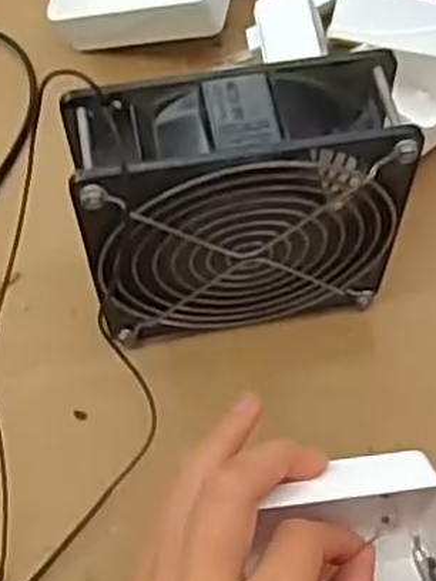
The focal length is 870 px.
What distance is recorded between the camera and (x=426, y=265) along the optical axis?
399 millimetres

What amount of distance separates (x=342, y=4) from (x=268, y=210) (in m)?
0.155

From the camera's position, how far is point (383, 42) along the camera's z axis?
0.417 metres

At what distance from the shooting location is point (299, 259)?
13.45 inches

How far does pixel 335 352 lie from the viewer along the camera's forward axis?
1.237ft

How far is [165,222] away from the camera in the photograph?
304 mm

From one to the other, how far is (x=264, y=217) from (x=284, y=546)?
11.6 cm

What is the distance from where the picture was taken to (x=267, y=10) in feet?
1.341

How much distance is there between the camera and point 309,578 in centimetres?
27.1

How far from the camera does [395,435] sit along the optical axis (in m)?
0.361

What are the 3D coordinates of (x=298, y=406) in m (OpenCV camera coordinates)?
(0.034, 0.049, 0.362)

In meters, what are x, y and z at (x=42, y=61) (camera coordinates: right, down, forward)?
(-0.091, -0.118, 0.454)

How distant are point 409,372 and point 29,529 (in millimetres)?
170

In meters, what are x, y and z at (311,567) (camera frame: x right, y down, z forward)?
(0.030, 0.088, 0.274)

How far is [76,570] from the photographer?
0.334 metres
